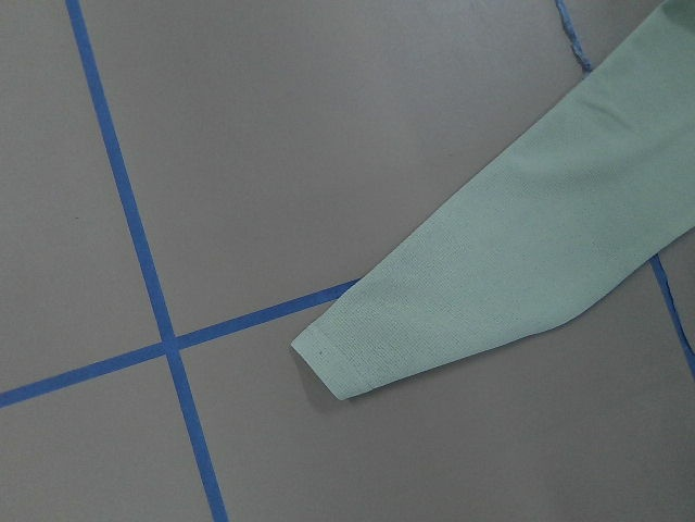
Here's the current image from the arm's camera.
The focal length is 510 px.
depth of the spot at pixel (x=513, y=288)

Approx. 41.0 centimeters.

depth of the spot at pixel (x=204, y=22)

Approx. 40.7 centimeters.

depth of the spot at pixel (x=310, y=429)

Approx. 38.0 centimeters.

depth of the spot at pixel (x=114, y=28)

Approx. 39.7 centimeters.

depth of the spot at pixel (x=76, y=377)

Approx. 36.4 centimeters.

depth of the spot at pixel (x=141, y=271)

Approx. 37.8 centimeters.

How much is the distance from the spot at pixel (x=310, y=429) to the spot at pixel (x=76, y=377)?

Approx. 17.3 centimeters.

